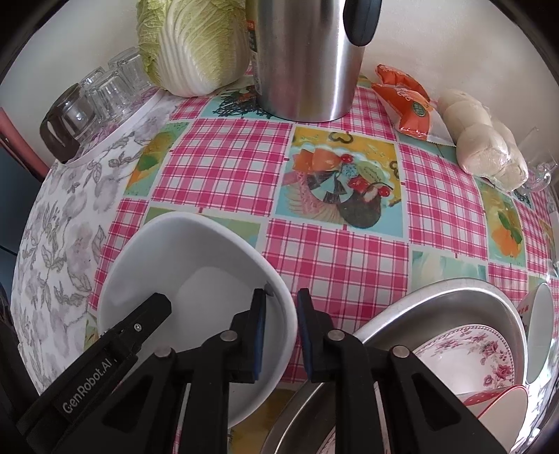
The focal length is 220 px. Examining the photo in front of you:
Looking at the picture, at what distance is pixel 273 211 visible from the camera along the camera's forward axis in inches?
6.95

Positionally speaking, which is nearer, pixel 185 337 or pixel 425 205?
pixel 185 337

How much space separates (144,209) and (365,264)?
21.1cm

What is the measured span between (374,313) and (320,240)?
0.239 feet

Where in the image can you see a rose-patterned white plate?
[468,353]

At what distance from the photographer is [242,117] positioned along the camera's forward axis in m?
0.224

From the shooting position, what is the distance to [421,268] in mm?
156

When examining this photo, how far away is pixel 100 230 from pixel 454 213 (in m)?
0.389

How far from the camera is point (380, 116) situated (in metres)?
0.224

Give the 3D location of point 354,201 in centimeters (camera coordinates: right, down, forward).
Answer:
(6.6, -3.4, 17.8)

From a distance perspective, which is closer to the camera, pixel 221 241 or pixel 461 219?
pixel 221 241

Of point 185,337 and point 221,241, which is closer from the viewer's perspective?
point 221,241

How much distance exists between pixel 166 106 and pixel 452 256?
1.367ft

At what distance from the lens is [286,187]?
18.3cm

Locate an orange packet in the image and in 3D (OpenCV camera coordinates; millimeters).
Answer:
[405, 98], at (150, -168, 178)

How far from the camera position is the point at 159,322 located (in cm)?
12.0

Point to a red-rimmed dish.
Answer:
(496, 402)

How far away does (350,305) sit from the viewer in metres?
0.151

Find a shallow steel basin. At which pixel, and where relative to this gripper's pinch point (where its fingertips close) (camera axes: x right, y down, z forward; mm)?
[437, 297], offset (91, -3, -33)

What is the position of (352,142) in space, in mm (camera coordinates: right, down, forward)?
(79, -105, 204)

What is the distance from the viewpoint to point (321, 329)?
3.26 inches
